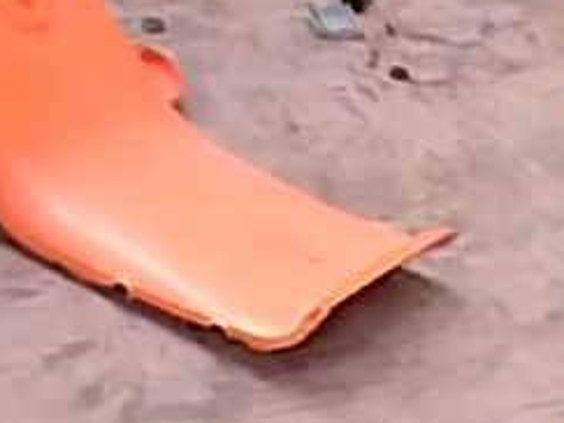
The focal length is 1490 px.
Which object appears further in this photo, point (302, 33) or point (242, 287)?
point (302, 33)

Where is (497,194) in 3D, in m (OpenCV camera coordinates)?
(0.289, -0.024, 2.038)

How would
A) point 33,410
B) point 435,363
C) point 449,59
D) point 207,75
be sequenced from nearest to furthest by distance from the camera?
point 33,410, point 435,363, point 207,75, point 449,59

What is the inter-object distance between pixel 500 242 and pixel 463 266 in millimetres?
88

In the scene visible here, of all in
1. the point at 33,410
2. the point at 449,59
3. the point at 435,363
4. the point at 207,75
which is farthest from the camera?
the point at 449,59

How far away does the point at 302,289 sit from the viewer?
1589mm

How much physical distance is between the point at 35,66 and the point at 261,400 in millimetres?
472

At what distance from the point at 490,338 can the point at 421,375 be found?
0.387 ft

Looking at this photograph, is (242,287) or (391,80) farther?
(391,80)

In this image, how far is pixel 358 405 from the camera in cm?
154.1

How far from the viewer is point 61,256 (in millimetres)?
1635

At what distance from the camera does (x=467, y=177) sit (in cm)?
210.4

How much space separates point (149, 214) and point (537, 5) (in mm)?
1170

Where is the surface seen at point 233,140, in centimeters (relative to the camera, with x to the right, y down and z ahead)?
(-6.8, -9.9, 207.9)

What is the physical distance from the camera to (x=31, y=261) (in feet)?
5.407

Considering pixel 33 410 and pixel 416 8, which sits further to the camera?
pixel 416 8

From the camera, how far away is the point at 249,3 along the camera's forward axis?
96.19 inches

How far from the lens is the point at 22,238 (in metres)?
1.651

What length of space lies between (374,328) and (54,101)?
441 mm

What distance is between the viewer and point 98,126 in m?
1.643

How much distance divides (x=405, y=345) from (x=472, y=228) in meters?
0.325

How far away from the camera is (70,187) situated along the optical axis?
1639 millimetres

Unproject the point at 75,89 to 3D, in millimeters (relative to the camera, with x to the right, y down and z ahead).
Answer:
(-235, -138, 1681)
